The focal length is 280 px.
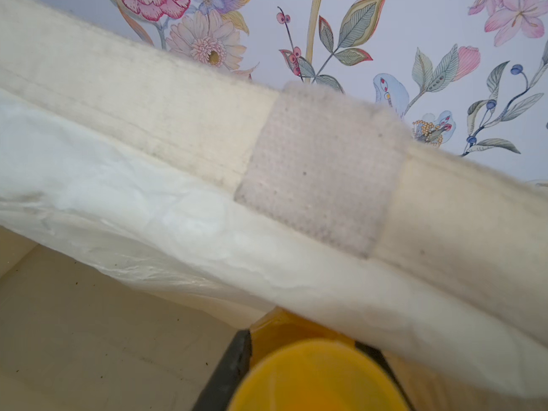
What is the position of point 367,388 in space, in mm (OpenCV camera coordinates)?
(25, 44, 74)

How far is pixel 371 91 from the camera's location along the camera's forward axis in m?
0.39

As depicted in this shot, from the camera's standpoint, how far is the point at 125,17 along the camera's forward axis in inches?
18.02

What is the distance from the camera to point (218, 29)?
1.360 ft

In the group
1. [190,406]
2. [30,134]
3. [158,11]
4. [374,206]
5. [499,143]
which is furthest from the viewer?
[158,11]

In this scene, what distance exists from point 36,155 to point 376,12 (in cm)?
36.8

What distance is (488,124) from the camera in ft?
1.18

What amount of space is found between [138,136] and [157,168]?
0.43 inches

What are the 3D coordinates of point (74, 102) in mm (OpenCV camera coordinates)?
(-58, -28, 87)

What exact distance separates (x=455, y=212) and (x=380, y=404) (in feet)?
0.15

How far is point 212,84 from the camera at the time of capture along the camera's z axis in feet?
0.27

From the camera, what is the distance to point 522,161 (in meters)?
0.38

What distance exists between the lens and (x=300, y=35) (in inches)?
14.84

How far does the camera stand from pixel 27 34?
92 millimetres

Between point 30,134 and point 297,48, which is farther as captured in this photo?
point 297,48

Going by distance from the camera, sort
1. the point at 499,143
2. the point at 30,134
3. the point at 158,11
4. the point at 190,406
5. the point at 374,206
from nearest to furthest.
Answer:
1. the point at 374,206
2. the point at 30,134
3. the point at 190,406
4. the point at 499,143
5. the point at 158,11

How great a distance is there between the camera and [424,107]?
1.248ft

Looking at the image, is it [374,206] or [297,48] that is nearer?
[374,206]

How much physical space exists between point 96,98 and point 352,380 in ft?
0.32

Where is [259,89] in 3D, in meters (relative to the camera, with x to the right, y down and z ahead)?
(-0.004, -0.031, 0.081)

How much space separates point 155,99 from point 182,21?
1.394 ft

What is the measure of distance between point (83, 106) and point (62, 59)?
0.66 inches

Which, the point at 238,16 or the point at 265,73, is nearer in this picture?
the point at 238,16
